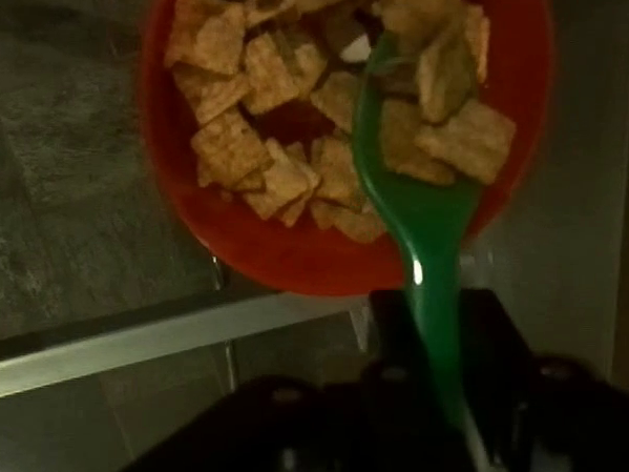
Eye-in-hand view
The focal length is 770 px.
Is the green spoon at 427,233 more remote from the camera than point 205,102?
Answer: No
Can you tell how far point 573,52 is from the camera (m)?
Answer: 0.278
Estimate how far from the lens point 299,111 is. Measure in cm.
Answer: 23.1
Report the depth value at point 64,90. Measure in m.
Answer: 0.965
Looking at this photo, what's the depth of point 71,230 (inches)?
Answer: 40.8
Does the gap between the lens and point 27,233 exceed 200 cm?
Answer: No
